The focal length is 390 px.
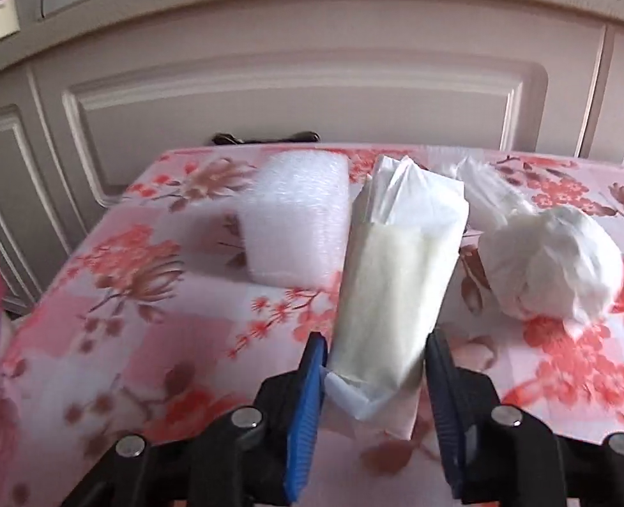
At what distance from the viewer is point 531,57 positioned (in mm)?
313

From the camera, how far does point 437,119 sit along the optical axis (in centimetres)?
38.6

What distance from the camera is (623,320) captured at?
0.186 metres

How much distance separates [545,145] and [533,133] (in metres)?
0.021

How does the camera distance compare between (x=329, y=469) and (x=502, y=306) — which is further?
(x=502, y=306)

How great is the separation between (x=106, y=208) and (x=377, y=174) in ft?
1.887

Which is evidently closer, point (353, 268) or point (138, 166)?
point (353, 268)

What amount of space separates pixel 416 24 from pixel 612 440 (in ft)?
1.230

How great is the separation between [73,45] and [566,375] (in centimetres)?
61.0

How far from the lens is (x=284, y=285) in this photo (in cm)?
24.5

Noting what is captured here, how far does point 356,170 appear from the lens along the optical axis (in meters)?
0.351

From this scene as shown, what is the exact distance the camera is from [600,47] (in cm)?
28.0

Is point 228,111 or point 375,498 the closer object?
point 375,498

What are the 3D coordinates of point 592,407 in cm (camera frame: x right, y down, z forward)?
(13.8, 8.1, 15.1)

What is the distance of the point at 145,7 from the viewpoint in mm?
336

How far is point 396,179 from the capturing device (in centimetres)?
12.9

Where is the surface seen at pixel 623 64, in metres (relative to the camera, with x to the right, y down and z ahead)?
(0.317, -0.203, 0.282)
